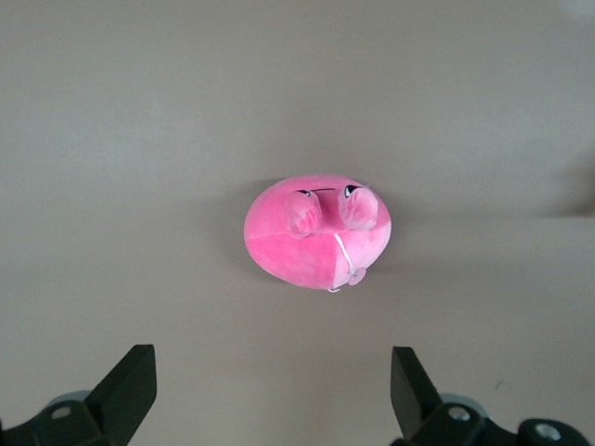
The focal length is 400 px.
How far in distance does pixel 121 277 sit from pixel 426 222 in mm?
465

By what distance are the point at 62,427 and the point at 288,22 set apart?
575 mm

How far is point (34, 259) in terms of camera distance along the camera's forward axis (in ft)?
1.921

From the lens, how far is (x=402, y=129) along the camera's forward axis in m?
0.589

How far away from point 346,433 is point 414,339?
0.188 meters

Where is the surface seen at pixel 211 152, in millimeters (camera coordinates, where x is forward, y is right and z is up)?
(579, -125, 103)

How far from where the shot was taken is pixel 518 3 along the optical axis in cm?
57.7

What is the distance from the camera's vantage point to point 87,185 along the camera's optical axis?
576mm

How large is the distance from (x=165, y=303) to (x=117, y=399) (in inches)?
19.97

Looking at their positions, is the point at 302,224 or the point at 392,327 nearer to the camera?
the point at 302,224

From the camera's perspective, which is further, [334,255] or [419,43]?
[419,43]

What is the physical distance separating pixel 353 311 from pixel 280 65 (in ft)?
1.252

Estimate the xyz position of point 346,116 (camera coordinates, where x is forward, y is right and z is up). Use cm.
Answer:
(58.3, 7.2, 15.6)

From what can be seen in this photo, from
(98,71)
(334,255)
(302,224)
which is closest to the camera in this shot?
(302,224)

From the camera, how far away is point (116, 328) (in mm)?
604

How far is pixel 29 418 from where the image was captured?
0.614m

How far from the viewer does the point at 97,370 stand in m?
0.611

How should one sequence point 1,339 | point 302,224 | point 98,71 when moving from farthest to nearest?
1. point 1,339
2. point 98,71
3. point 302,224

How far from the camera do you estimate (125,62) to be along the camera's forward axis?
55.9 centimetres

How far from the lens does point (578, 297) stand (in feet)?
2.068

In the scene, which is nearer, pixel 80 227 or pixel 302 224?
pixel 302 224

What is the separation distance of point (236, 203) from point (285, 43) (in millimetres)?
240

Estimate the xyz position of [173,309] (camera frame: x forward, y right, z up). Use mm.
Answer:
(605, -188, -130)
